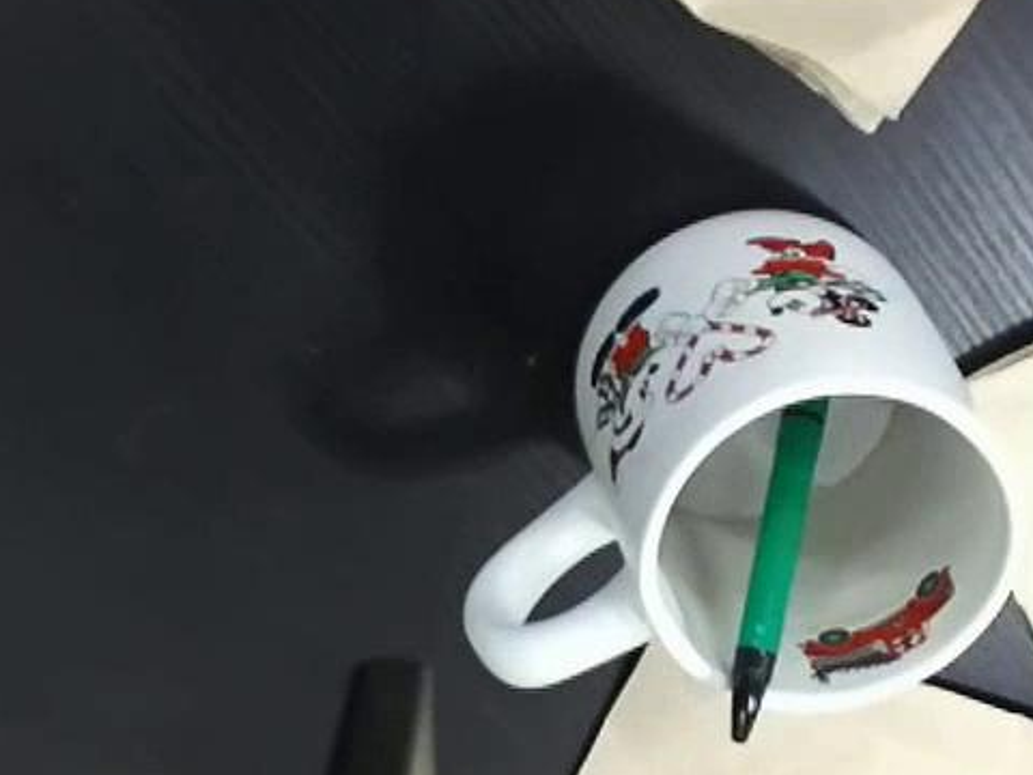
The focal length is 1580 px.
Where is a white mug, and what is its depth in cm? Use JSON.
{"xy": [758, 315], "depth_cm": 36.4}
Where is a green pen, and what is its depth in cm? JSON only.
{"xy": [786, 530], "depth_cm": 38.1}
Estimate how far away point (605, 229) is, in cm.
42.4
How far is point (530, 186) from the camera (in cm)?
41.6
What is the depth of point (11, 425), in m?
0.44
